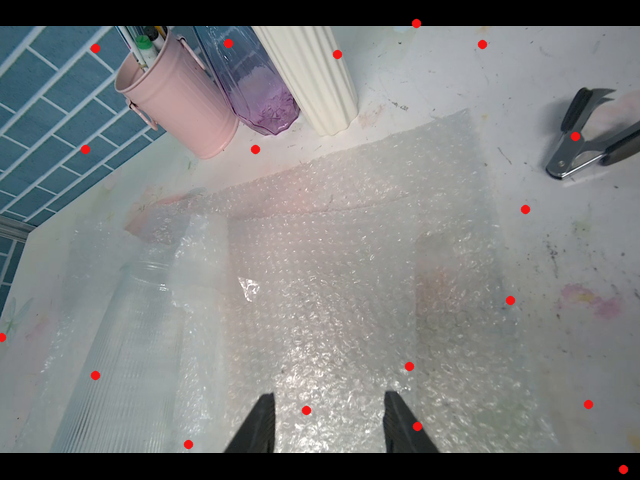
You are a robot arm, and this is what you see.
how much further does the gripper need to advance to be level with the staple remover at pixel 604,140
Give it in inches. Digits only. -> 5.4
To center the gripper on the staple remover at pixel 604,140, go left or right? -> right
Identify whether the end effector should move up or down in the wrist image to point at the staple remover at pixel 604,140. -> up
